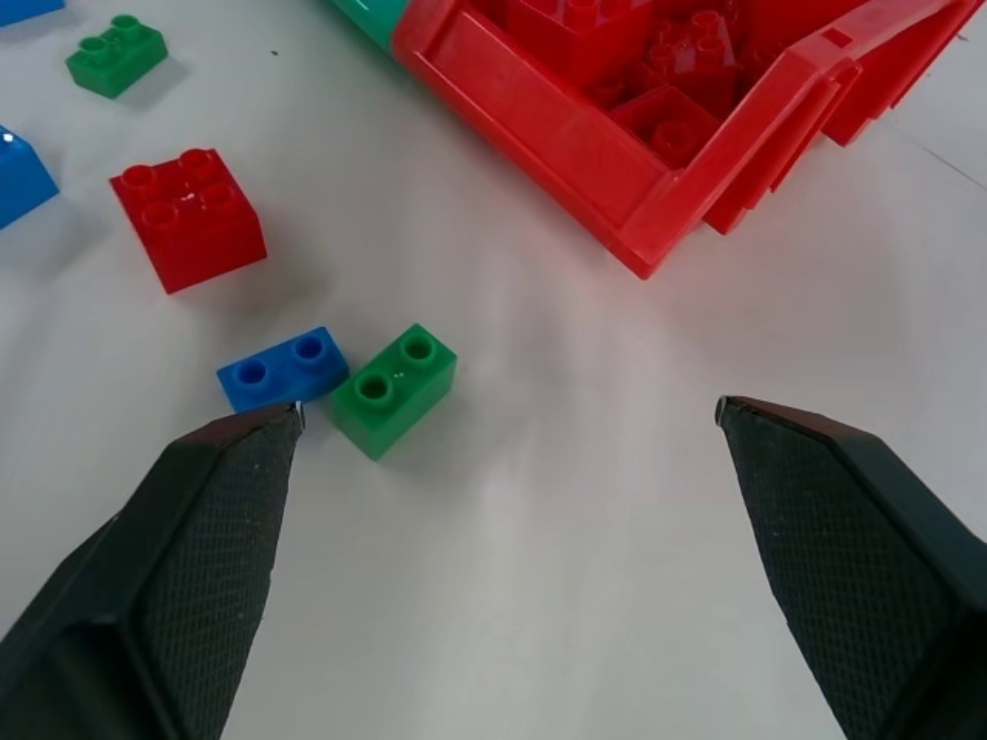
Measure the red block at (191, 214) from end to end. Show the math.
Actual size: about 3.8 cm
Endpoints: (166, 163), (221, 274)
Apparent size = sqrt((221 - 166)^2 + (274 - 163)^2) = 124 px
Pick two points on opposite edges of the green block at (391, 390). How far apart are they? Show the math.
Actual size: about 3.7 cm
Endpoints: (346, 434), (441, 344)
Apparent size = sqrt((441 - 346)^2 + (434 - 344)^2) = 131 px
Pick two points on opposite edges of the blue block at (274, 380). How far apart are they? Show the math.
Actual size: about 3.1 cm
Endpoints: (230, 399), (340, 353)
Apparent size = sqrt((340 - 230)^2 + (399 - 353)^2) = 119 px
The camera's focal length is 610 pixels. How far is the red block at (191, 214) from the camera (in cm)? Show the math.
Distance from the camera = focal length * actual size / apparent size = 610 * 3.8 / 124 = 18.7 cm
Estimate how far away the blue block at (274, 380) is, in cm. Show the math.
Distance from the camera = focal length * actual size / apparent size = 610 * 3.1 / 119 = 15.9 cm
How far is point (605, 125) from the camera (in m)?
0.187
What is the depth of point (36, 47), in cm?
25.0
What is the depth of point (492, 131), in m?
0.205
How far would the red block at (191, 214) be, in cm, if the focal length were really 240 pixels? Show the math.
Distance from the camera = focal length * actual size / apparent size = 240 * 3.8 / 124 = 7.4 cm
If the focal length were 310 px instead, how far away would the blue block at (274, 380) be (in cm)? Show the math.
Distance from the camera = focal length * actual size / apparent size = 310 * 3.1 / 119 = 8.1 cm
